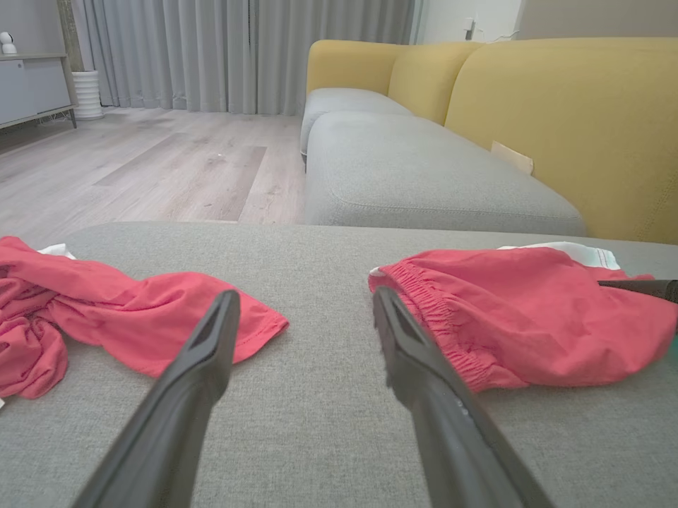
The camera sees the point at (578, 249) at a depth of 0.4 metres.
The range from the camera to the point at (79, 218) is 1.2 metres.
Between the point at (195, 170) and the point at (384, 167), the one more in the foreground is the point at (384, 167).
